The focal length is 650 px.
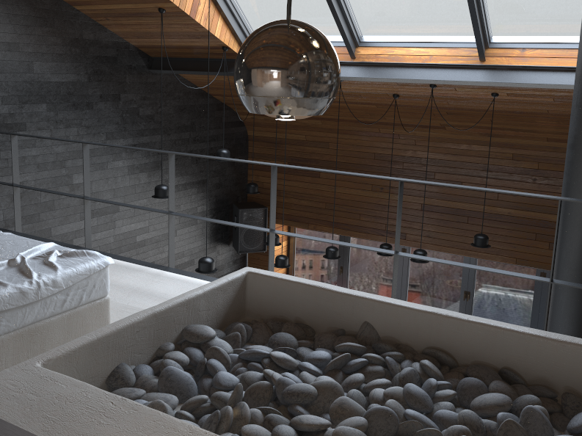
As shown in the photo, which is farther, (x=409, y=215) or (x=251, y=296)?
(x=409, y=215)

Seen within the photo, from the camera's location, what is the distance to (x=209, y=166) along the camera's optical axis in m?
9.26

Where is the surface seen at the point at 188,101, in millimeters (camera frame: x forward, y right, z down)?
(8637, -1375, -1557)

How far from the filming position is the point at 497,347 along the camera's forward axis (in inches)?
103

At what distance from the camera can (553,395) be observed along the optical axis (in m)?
2.48

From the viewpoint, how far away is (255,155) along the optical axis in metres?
10.0

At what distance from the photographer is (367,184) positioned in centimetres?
917

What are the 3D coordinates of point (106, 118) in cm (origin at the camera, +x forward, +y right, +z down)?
(742, -212, -114)

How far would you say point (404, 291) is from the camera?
9.67 meters

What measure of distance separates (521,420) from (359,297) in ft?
2.93

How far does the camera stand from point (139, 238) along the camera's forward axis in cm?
821

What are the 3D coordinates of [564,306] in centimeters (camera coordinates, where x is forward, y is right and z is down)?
(437, 181, 58)

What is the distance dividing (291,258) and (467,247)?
3.04 m

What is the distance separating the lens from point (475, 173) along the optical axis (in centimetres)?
839

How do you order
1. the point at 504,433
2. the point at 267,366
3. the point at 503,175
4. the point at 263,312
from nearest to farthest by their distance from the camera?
the point at 504,433 → the point at 267,366 → the point at 263,312 → the point at 503,175

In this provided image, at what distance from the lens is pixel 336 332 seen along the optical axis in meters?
2.93

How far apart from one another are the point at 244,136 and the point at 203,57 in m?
2.52

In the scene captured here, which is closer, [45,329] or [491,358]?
[491,358]

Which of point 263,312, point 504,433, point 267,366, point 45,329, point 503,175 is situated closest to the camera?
point 504,433

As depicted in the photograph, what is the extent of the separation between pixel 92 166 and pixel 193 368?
5.15 metres

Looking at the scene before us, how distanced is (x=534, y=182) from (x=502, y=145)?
0.60 m

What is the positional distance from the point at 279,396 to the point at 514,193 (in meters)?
2.08
